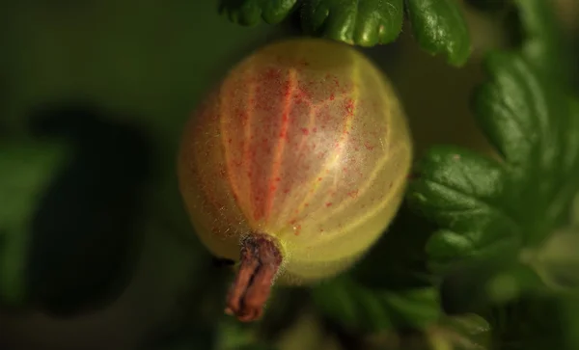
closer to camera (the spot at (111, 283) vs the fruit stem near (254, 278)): the fruit stem near (254, 278)
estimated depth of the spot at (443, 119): 9.8 centimeters
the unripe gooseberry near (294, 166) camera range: 7.2 centimeters
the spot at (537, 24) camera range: 9.1 centimeters
